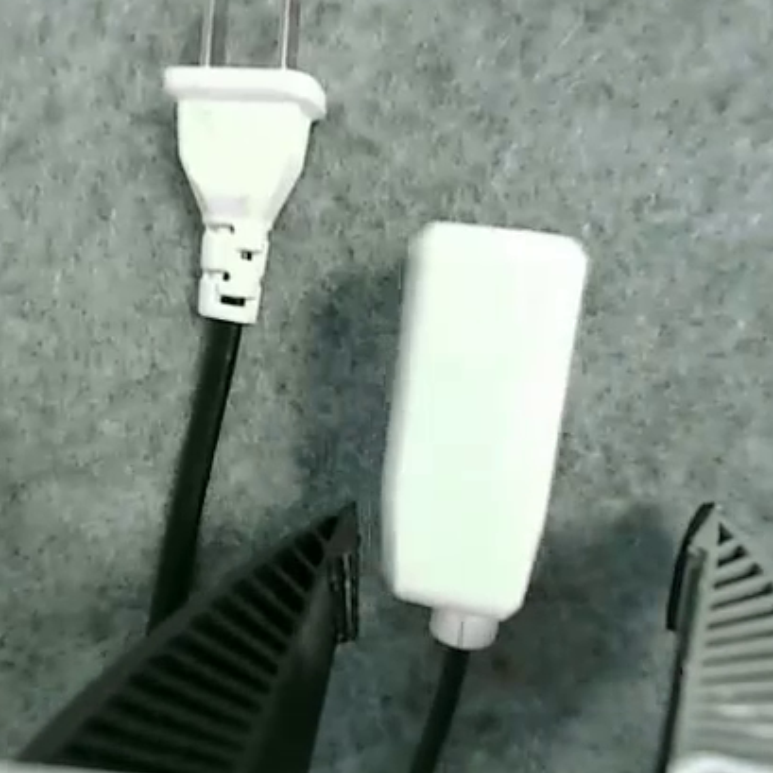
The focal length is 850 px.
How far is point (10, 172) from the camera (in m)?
0.153
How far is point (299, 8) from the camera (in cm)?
14.4
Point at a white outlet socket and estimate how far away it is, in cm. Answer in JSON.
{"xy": [480, 412], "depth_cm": 10.9}
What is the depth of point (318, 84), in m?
0.142
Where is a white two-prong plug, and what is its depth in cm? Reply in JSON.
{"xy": [242, 135], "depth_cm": 13.5}
